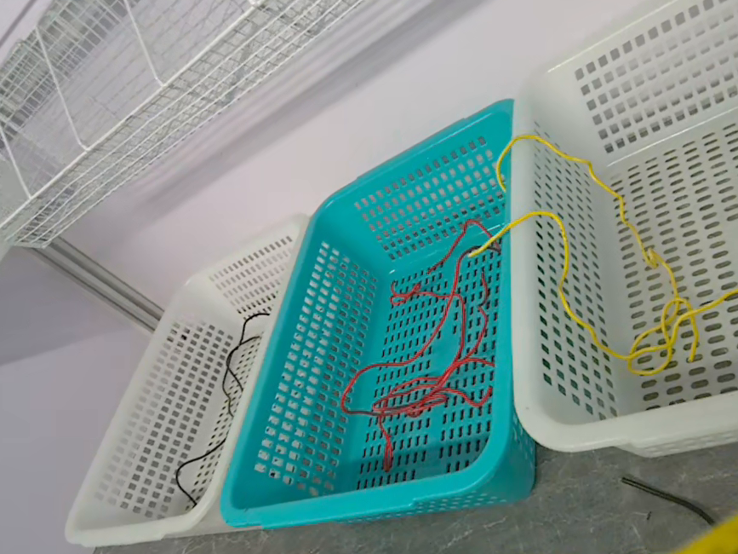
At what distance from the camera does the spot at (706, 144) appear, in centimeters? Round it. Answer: 46 cm.
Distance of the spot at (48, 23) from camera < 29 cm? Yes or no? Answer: No.
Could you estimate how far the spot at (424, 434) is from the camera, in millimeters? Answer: 492 mm.
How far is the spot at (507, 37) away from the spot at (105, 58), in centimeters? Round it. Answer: 42 cm.
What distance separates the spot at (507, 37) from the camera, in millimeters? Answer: 553 mm.
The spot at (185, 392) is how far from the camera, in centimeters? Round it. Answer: 75 cm.
